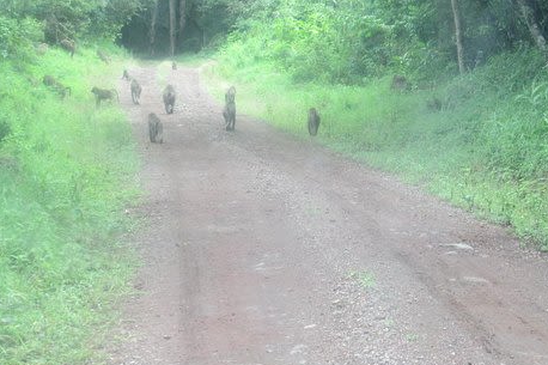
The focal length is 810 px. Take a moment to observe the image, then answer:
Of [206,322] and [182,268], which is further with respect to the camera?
[182,268]

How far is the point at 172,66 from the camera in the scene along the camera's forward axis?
125 ft

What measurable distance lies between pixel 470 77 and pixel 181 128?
21.9ft

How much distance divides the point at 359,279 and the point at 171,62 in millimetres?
35407

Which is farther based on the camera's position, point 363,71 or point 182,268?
point 363,71

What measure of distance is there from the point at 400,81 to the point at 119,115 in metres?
7.13

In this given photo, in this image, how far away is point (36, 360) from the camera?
631 centimetres

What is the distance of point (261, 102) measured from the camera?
24.6 m

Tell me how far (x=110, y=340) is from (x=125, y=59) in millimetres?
36836

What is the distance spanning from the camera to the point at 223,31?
4872 cm

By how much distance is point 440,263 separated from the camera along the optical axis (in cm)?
850

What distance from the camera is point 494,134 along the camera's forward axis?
13794 mm

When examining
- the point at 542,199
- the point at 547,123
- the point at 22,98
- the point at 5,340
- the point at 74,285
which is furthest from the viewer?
the point at 22,98

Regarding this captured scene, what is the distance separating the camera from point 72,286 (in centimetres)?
794

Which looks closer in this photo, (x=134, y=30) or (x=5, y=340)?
(x=5, y=340)

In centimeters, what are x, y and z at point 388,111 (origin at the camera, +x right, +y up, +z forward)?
(258, 159, 1818)

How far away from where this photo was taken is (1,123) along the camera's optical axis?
503 inches

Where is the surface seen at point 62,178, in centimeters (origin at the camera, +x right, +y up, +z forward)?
(-305, 5, 1166)

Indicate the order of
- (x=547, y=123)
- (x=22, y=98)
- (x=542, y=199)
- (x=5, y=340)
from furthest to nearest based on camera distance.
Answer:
(x=22, y=98) > (x=547, y=123) > (x=542, y=199) > (x=5, y=340)

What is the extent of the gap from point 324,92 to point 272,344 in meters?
16.3

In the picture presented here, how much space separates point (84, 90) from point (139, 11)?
28742 millimetres

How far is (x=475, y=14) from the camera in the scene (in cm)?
1873

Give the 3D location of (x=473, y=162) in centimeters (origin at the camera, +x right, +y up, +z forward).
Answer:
(330, 34, 1338)
